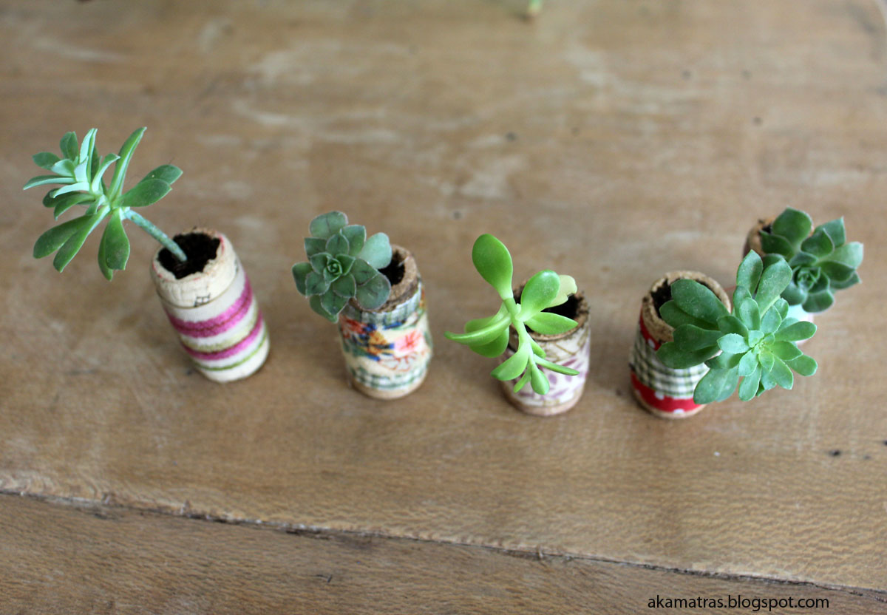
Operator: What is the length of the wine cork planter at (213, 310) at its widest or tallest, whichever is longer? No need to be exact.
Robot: 0.04 m
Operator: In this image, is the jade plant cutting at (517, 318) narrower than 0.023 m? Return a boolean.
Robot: false
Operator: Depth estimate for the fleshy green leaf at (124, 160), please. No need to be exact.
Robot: 0.26 m
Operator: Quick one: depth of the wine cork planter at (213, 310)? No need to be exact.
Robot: 0.29 m
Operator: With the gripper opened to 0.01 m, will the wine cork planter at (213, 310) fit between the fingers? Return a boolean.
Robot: false
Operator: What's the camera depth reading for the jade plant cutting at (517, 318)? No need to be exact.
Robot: 0.26 m
